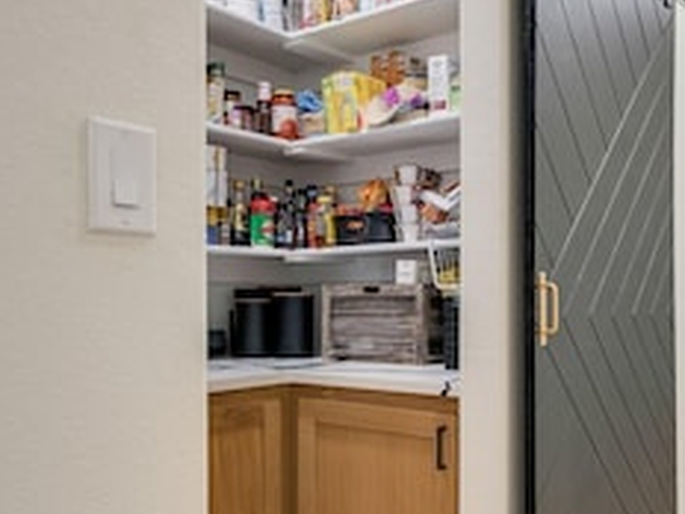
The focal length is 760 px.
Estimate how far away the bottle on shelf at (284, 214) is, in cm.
252.8
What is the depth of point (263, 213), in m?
2.461
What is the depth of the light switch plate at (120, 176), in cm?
83.6
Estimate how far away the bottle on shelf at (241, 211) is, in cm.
244.5
